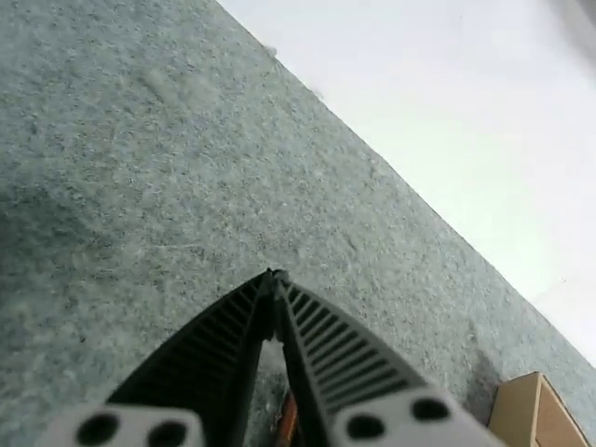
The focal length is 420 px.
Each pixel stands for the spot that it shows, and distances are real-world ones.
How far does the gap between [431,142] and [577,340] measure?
1.300 feet

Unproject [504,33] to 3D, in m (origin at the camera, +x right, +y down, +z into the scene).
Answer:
(0.185, -0.172, 0.380)

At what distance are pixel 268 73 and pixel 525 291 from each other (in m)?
0.439

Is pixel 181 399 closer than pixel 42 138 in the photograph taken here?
Yes

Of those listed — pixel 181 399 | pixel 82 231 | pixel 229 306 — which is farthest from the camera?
pixel 82 231

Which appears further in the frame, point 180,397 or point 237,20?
point 237,20

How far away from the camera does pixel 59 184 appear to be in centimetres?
20.1

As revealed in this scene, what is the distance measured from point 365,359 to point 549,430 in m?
0.390

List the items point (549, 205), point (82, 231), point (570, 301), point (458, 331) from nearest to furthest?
1. point (82, 231)
2. point (458, 331)
3. point (549, 205)
4. point (570, 301)

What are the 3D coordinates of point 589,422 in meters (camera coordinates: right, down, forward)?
(0.354, 0.240, 0.507)

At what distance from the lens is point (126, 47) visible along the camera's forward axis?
0.922 ft

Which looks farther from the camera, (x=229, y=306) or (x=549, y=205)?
(x=549, y=205)

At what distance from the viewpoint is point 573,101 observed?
0.407 m

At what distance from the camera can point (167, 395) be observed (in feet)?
0.271

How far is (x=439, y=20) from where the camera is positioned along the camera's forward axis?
38.1 cm

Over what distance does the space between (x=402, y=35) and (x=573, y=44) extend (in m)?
0.151

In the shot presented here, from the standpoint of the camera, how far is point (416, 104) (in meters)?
0.432

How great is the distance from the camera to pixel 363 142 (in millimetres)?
466

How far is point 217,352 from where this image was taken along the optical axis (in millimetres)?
97

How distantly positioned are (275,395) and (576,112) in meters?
0.396

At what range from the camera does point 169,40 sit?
31.8 centimetres

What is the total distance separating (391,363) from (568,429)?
0.388 m

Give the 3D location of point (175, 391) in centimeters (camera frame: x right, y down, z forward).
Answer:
(-2.4, 3.3, 8.4)
